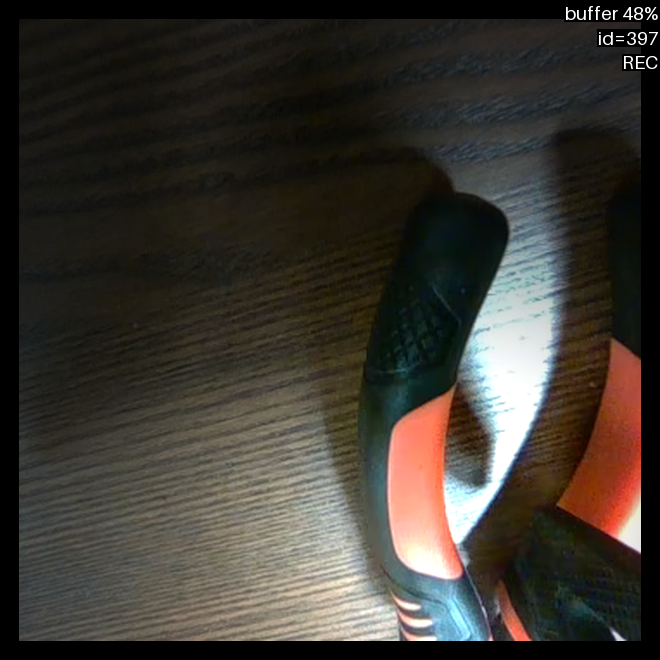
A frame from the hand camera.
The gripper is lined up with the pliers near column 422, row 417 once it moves 2.6 centimeters to the right and 2.4 centimeters up.
